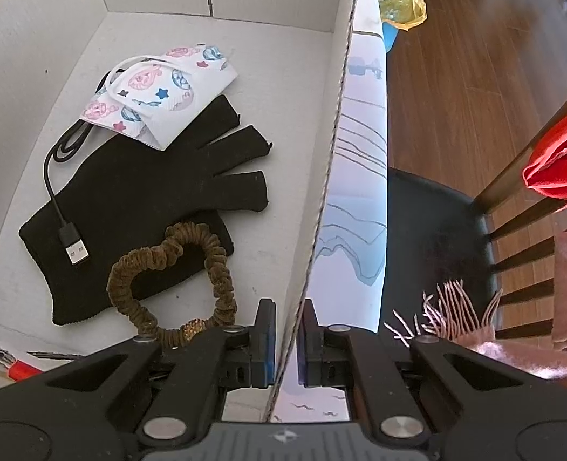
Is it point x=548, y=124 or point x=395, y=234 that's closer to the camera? point x=548, y=124
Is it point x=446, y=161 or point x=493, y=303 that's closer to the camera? point x=493, y=303
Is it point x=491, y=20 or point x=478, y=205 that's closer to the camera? point x=478, y=205
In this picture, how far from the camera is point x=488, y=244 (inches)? 22.4 inches
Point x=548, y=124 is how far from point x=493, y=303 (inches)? 10.6 inches
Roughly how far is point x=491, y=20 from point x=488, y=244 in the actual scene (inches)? 50.0 inches
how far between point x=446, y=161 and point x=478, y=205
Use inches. 21.1 inches
